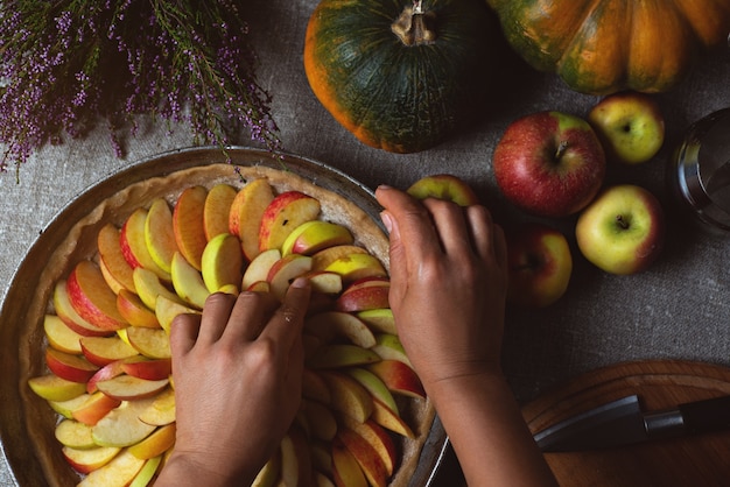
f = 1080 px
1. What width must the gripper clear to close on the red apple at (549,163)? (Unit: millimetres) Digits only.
75
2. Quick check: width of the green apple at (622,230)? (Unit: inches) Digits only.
2.4
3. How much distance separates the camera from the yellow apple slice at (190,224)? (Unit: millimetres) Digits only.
732
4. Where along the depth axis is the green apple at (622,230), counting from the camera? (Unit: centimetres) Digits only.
73.3
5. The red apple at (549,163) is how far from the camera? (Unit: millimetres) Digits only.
724
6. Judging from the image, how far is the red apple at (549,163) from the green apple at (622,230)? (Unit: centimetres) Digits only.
6.8
